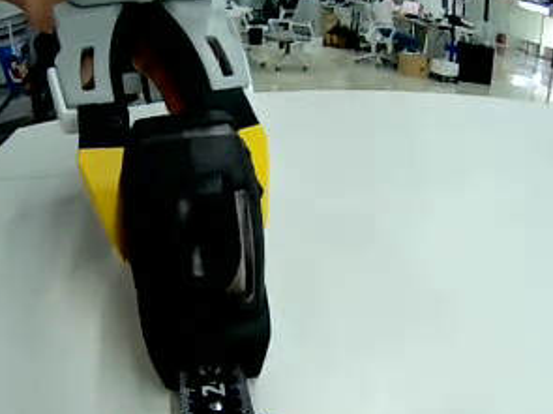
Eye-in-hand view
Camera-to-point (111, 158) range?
It's roughly 151 mm from the lens.

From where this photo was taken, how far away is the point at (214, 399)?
I'd say 115 mm.

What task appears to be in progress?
Handling a tape measure with a gripper.

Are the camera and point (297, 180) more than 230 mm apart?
Yes

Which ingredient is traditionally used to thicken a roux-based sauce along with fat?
Flour.

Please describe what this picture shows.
A gripper with grey and yellow parts is holding a black tape measure over a white table, with an office containing chairs and desks in the background.

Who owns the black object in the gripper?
The photo does not reveal its owner.

